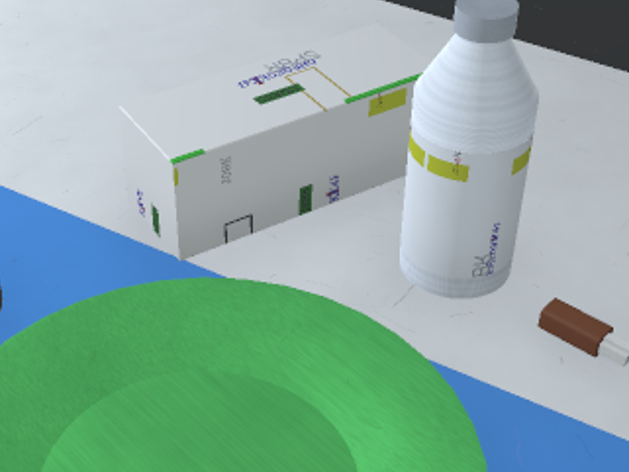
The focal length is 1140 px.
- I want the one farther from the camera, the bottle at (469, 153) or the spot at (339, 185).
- the spot at (339, 185)
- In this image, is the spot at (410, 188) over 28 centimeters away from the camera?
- yes
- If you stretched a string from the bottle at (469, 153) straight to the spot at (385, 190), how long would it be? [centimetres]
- 14.3 centimeters
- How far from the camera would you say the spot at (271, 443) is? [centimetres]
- 55.2 centimeters
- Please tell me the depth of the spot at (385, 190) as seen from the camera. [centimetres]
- 72.1 centimeters
